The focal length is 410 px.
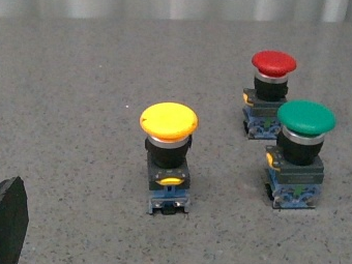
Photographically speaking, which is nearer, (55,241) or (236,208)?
(55,241)

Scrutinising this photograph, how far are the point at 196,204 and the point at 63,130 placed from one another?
153 millimetres

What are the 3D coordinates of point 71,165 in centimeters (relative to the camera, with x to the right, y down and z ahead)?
(-8.8, 2.8, 34.7)

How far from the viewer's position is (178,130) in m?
0.27

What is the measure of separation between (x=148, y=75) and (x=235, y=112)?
0.407ft

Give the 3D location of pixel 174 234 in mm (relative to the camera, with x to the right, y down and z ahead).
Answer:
(-1, 71, 293)

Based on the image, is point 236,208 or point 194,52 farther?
point 194,52

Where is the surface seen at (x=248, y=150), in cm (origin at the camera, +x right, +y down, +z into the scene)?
(6.5, 1.6, 37.7)

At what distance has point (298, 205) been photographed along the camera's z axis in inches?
12.52

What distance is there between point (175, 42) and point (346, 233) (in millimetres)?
367

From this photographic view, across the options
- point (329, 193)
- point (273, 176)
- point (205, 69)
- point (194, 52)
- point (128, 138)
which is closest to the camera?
point (273, 176)

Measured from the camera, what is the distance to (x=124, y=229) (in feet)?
0.96

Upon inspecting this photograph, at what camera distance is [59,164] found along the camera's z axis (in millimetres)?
348

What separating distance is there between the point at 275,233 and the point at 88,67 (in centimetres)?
31.1

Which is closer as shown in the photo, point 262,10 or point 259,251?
point 259,251

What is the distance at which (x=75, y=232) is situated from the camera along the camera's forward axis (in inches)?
11.36

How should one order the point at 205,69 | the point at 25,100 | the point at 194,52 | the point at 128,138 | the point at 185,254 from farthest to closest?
the point at 194,52
the point at 205,69
the point at 25,100
the point at 128,138
the point at 185,254

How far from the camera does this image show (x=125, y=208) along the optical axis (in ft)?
1.02

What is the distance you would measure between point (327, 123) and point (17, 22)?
1.727 ft

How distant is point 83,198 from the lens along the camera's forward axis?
0.32 meters

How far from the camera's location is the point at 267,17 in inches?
27.01

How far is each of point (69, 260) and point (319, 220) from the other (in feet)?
0.59

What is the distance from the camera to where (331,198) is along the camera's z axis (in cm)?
33.1
